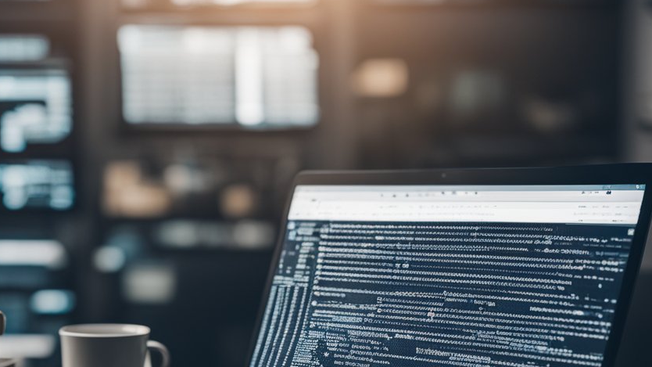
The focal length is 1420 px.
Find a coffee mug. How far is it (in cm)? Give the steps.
Location: (109, 358)
Edges: (62, 358), (170, 358)
Apparent size = 170 - 62 = 108 px
Physical size ≈ 9.7 cm
Depth = focal length * physical size / apparent size = 1420 * 9.7 / 108 = 127.5 cm
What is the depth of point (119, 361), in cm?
127.6
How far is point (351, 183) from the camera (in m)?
1.17
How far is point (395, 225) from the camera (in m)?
1.12
